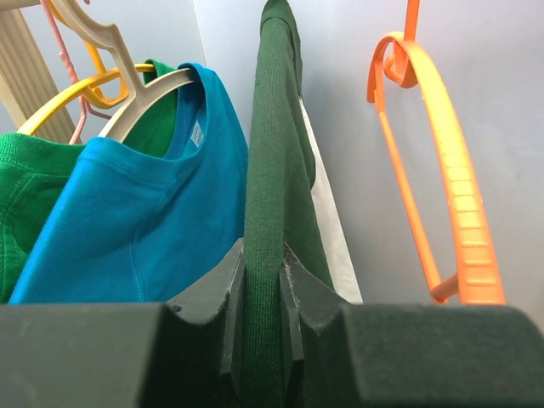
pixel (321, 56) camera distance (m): 0.443
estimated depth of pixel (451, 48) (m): 0.356
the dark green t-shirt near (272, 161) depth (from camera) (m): 0.133
